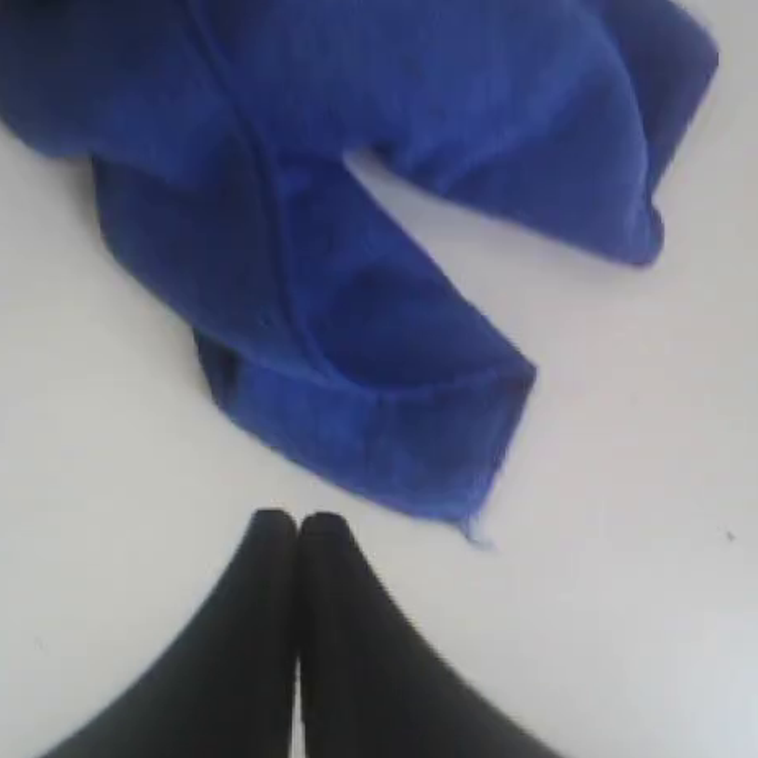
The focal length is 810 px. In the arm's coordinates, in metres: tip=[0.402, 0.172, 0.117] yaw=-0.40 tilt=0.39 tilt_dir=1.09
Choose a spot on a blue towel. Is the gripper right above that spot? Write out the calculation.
Blue towel: at (538, 114)
Going straight down, the gripper lands at: (271, 483)
Gap right in the picture ≈ 0.065 m
Gap up in the picture ≈ 0.098 m
Picture right, in the arm's axes = (cos(yaw), sin(yaw)) = (cos(-0.40), sin(-0.40)) = (0.921, -0.389)
Picture up, in the arm's axes = (-sin(yaw), cos(yaw)) = (0.389, 0.921)
Move = gap right × picture right + gap up × picture up = 0.065 × (0.921, -0.389) + 0.098 × (0.389, 0.921) = (0.098, 0.065) m
Goal = tip + move = (0.402, 0.172) + (0.098, 0.065) = (0.500, 0.237) m
Distance to move = √(0.098² + 0.065²) = 0.118 m
Lined up (within 0.02 m)? 0.118 ≥ 0.02, so no
